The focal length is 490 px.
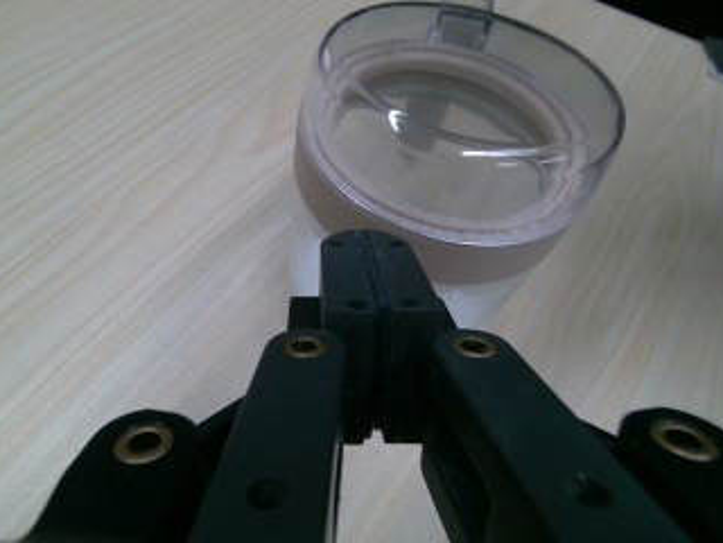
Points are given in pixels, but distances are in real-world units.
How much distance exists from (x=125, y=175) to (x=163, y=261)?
0.06 meters

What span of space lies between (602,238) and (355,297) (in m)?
0.20

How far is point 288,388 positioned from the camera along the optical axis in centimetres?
6.6

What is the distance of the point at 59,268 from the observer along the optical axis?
0.639ft

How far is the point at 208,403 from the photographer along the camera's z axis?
0.572ft

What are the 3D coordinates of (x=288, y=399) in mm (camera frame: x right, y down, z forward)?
(-10, 17, 64)

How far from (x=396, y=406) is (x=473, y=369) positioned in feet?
0.06

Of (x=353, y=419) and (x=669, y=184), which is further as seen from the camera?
(x=669, y=184)

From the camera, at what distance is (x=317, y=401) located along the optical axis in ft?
0.21

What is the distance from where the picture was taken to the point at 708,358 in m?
0.22

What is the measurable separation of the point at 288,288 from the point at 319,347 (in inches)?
5.20

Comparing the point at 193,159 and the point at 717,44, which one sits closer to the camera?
the point at 193,159

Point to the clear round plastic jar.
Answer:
[459,136]

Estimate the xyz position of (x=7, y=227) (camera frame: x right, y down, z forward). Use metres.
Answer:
(-0.153, -0.019, 0.201)

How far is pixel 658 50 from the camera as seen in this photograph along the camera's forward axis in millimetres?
364

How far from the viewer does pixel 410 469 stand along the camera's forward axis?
0.17 meters

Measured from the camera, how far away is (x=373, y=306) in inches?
3.38

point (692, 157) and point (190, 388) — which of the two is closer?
point (190, 388)
